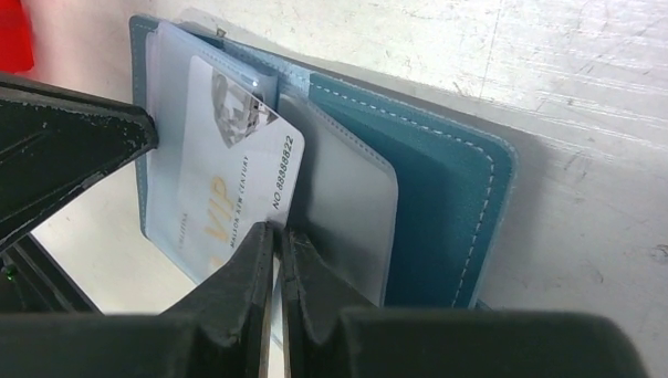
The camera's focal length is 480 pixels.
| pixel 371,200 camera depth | 125 millimeters |
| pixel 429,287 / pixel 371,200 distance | 27 millimeters |
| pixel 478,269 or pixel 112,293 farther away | pixel 112,293 |
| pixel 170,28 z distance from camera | 158 millimeters |
